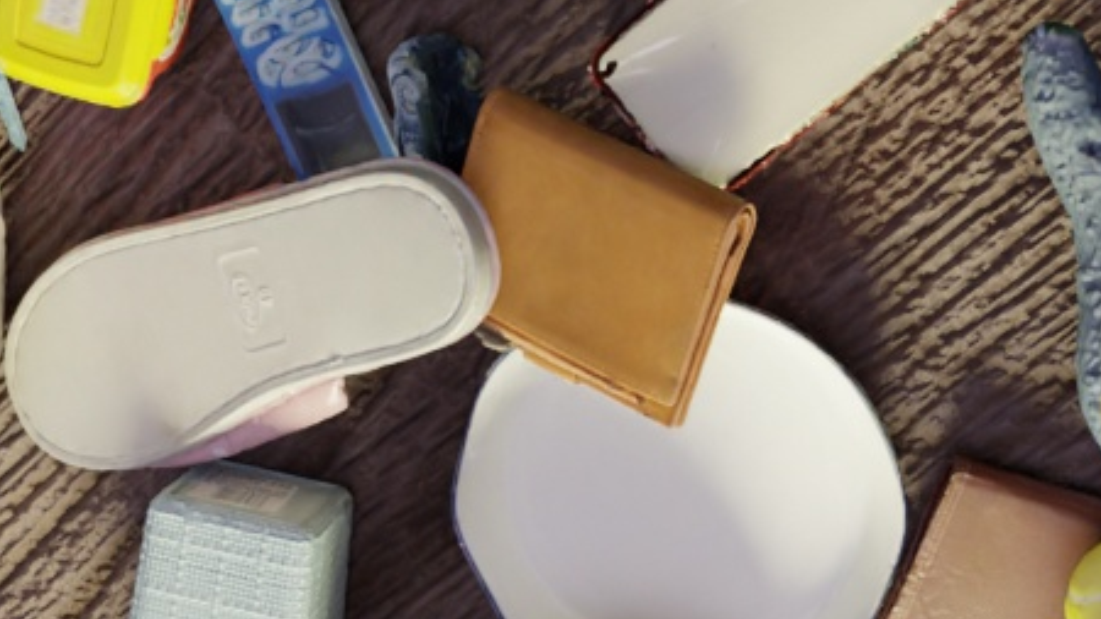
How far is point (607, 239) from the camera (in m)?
0.94
